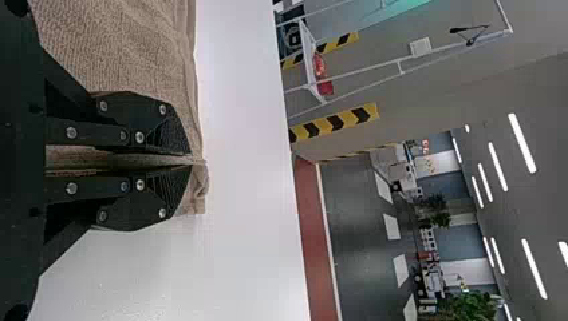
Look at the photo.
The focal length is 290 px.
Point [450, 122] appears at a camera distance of 90.3 inches.
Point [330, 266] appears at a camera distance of 106.1 inches.
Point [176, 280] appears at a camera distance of 8.5 inches.
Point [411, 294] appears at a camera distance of 268.3 inches.
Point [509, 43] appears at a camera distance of 66.4 inches.
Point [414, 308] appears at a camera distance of 266.2 inches.
